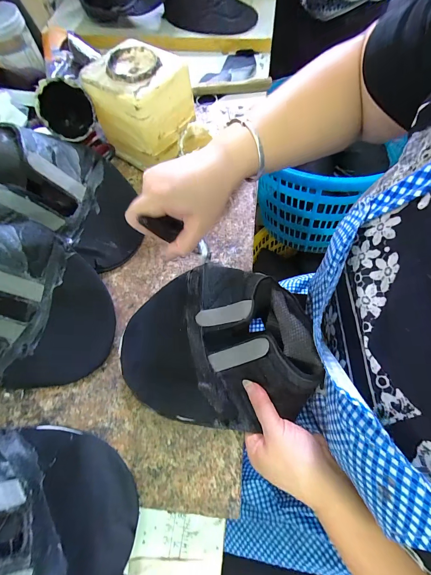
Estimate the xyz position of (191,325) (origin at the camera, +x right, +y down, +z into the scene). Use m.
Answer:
(-0.028, 0.044, 0.328)

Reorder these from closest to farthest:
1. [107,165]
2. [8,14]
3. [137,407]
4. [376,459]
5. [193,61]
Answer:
1. [376,459]
2. [137,407]
3. [107,165]
4. [8,14]
5. [193,61]

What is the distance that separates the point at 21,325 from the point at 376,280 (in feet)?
1.184

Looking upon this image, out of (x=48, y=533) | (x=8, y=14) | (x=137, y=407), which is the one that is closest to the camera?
(x=48, y=533)

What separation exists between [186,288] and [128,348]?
0.317 ft

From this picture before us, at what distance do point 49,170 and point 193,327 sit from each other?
269 mm

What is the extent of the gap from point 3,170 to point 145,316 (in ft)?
0.790

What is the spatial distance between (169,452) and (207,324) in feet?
0.454

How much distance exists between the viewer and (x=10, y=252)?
30.6 cm

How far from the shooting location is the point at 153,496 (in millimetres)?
274

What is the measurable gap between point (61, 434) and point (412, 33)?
46.4cm

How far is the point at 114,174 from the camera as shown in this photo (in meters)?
0.395

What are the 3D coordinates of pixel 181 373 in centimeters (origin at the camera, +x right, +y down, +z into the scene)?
(-3.8, 9.6, 30.8)

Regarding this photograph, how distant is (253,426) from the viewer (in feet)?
0.946

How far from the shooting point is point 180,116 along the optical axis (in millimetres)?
392

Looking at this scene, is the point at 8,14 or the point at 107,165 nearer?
the point at 107,165

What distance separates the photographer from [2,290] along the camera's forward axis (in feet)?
1.011

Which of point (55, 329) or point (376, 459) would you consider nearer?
point (376, 459)

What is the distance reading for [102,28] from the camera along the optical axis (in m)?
0.634

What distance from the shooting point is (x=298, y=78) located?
11.19 inches

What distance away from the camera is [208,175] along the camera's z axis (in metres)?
0.259

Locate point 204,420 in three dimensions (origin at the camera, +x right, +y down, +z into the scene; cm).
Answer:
(-1.2, 13.8, 28.7)
